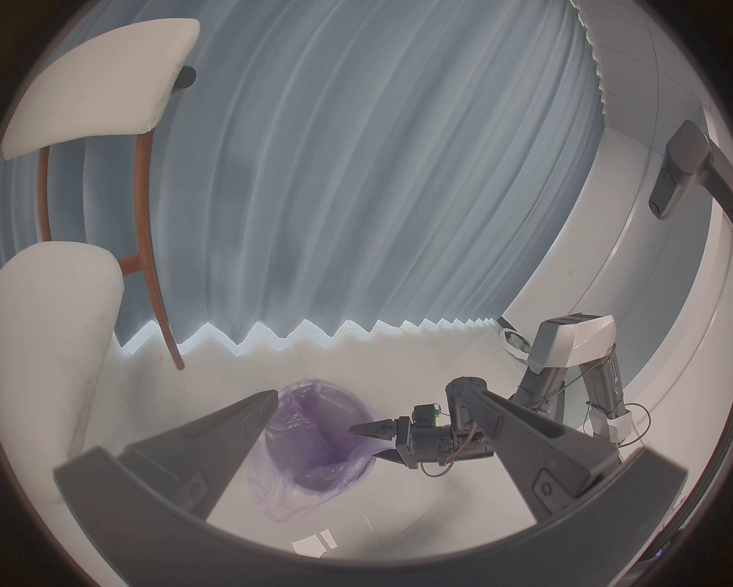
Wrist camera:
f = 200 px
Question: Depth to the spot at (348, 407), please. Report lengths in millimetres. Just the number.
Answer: 384

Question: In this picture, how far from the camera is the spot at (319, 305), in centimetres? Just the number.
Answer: 75.3

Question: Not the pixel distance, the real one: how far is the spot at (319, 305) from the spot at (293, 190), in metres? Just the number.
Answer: 0.428

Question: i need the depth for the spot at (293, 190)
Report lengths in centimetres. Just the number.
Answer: 46.6

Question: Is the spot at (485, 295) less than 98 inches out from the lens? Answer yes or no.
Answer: yes

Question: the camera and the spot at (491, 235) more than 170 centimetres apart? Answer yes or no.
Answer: no

